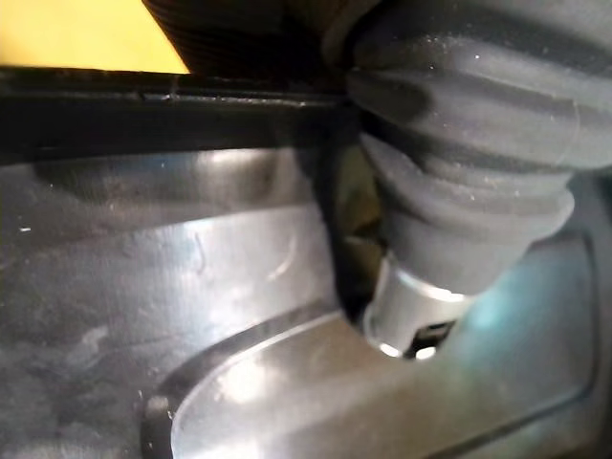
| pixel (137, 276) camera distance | 3 in |
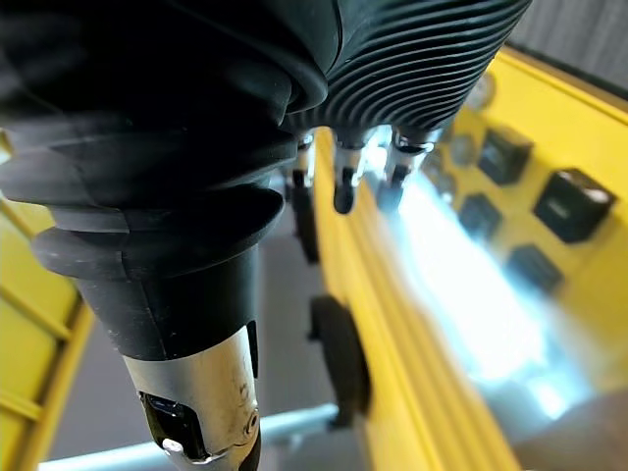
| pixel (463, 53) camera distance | 3 in |
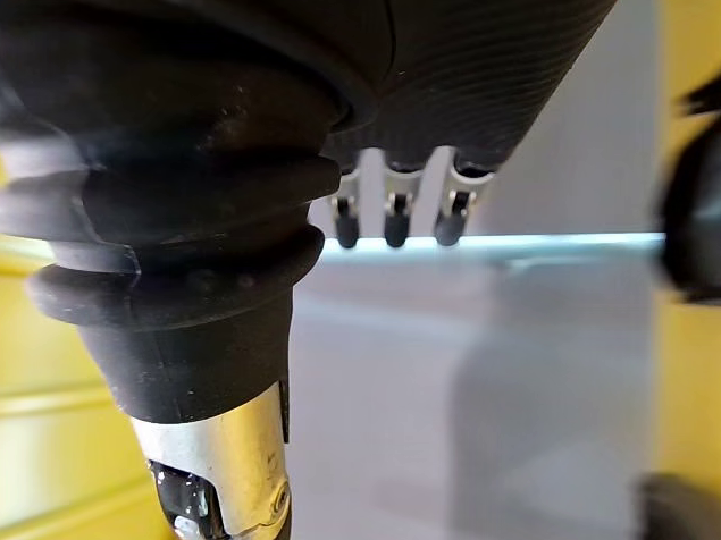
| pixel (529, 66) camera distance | 3 in |
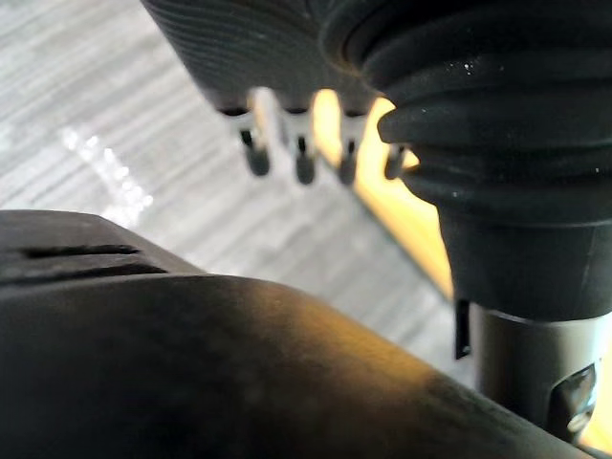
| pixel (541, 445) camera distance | 3 in |
